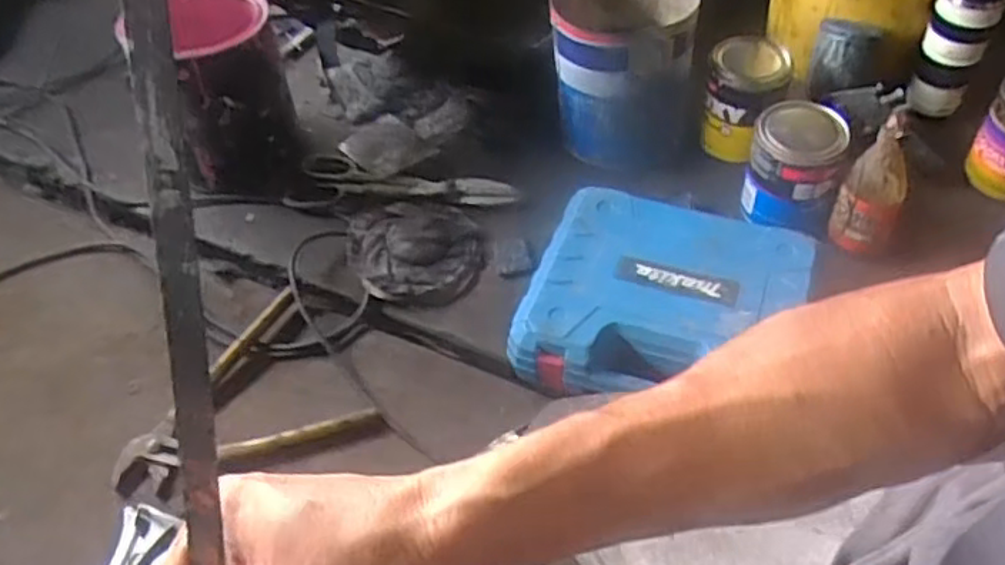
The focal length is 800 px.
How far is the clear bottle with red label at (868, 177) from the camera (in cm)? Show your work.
Opposite edges: (903, 106), (852, 252)
Real size ≈ 16.7 cm
Size in the image = √((903 - 852)² + (252 - 106)²) = 155 px
Distance = focal length × real size / size in the image = 800 × 16.7 / 155 = 86.2 cm
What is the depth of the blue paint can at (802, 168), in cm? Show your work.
Opposite edges: (808, 100), (781, 227)
Real size ≈ 15.1 cm
Size in the image = √((808 - 781)² + (227 - 100)²) = 130 px
Distance = focal length × real size / size in the image = 800 × 15.1 / 130 = 92.9 cm
